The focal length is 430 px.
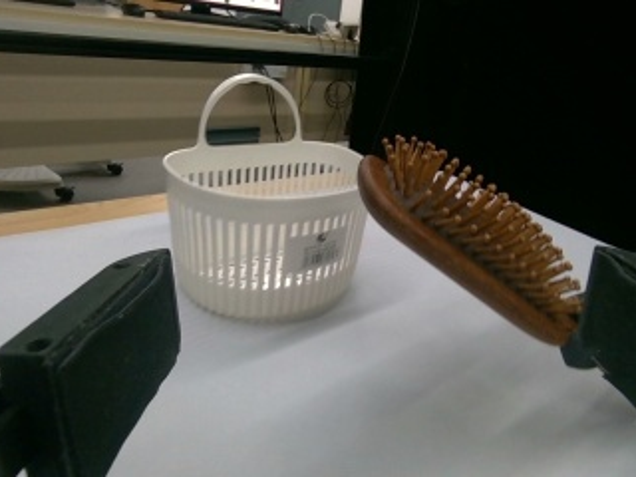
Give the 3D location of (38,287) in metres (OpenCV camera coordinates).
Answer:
(-0.207, 0.036, 0.324)

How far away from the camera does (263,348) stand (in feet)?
0.960

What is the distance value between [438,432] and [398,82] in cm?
136.4

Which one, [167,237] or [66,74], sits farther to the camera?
[66,74]

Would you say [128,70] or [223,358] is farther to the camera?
[128,70]

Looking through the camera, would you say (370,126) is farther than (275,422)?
Yes

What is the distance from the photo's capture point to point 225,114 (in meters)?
1.540

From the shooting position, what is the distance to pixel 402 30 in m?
1.387

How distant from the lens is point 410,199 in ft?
0.622

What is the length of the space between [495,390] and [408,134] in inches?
54.17

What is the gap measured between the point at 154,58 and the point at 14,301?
2.919ft

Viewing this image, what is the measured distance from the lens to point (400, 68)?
142.4cm

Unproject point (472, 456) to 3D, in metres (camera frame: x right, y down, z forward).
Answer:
(0.085, 0.120, 0.233)

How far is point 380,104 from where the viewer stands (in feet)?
4.911

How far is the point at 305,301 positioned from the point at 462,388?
12.4cm

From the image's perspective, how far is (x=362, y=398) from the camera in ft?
0.862

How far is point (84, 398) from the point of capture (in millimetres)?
62

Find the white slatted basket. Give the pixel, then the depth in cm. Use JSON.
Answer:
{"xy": [261, 239], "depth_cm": 27.8}
